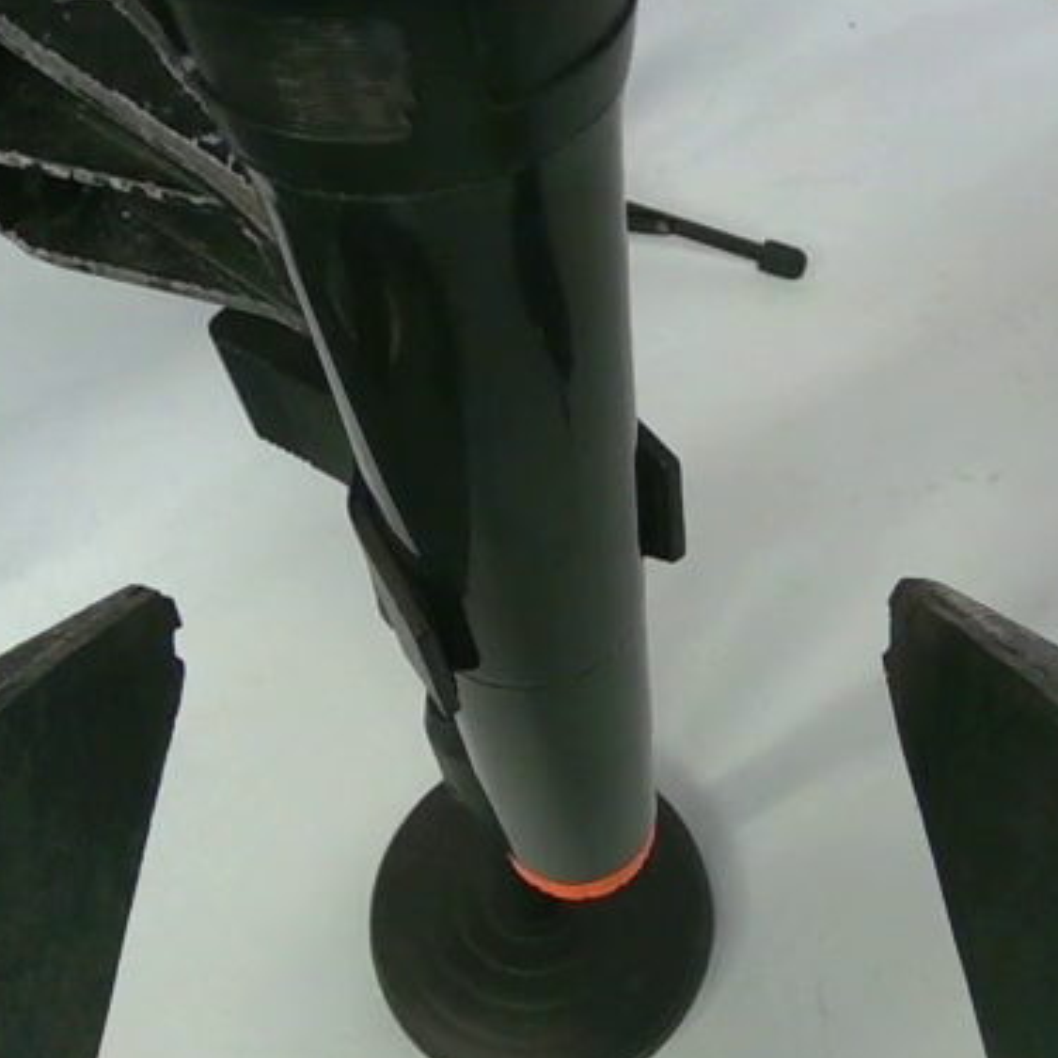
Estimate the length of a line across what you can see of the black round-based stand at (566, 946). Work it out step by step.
Actual span ≈ 10.9 cm
Opposite edges: (369, 936), (710, 954)
Span in the image = sqrt((710 - 369)^2 + (954 - 936)^2) = 341 px
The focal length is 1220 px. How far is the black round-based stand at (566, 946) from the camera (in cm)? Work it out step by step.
Distance = focal length * actual span / span in the image = 1220 * 10.9 / 341 = 39.0 cm
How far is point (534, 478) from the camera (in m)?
0.144
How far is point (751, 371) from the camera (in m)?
0.535
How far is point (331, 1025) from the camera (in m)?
0.381
